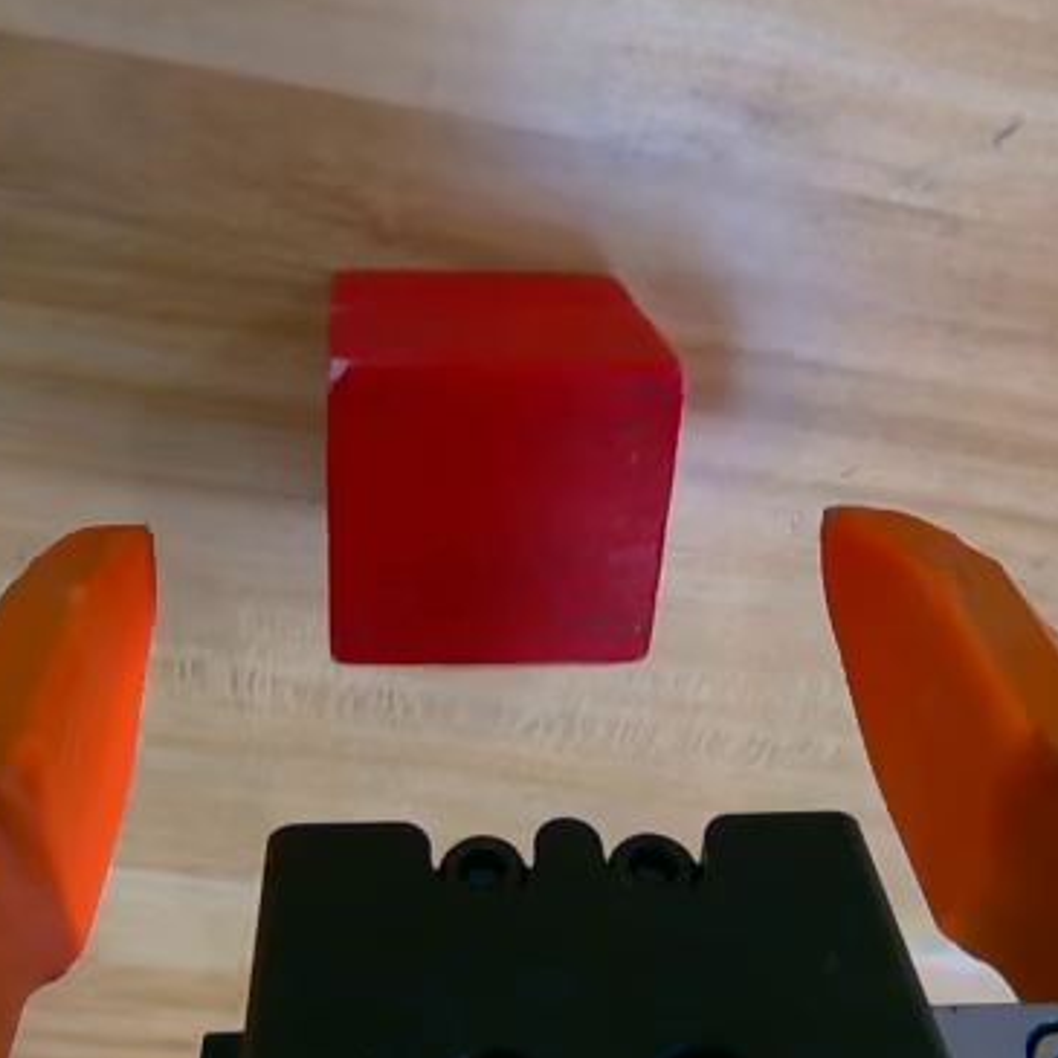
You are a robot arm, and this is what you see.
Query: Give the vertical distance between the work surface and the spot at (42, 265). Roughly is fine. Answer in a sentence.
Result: Measured up from the work surface, the spot at (42, 265) is at 0.00 m.
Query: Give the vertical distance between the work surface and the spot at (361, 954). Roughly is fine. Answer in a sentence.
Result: Measured up from the work surface, the spot at (361, 954) is at 0.11 m.
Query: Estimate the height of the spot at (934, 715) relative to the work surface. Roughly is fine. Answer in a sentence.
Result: The spot at (934, 715) is 0.07 m above the work surface.
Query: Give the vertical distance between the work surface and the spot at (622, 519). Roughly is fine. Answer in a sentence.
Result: Relative to the work surface, the height of the spot at (622, 519) is 0.04 m.
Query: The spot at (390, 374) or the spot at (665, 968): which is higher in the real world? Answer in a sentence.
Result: The one that's higher is the spot at (665, 968).
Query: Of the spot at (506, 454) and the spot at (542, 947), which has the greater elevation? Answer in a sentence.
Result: Of the spot at (506, 454) and the spot at (542, 947), the spot at (542, 947) is higher.
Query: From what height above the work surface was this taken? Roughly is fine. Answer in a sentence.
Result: The camera is 0.16 m above the work surface.
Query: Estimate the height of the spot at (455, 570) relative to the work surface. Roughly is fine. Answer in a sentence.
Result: The spot at (455, 570) is 0.04 m above the work surface.
